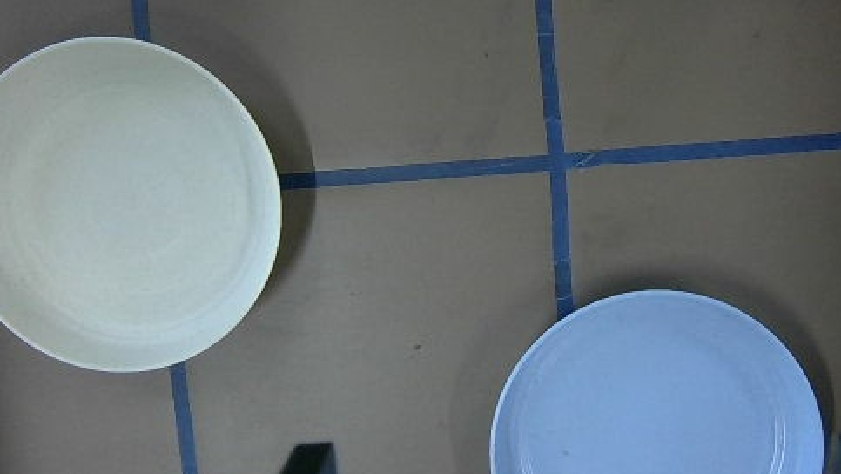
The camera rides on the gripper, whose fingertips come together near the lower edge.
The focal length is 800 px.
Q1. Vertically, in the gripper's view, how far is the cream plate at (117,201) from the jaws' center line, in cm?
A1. 0.5 up

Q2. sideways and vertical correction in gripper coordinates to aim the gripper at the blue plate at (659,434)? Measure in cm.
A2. 7.5 to the right; 14.4 down

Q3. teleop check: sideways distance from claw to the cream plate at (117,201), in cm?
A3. 26.2 to the left

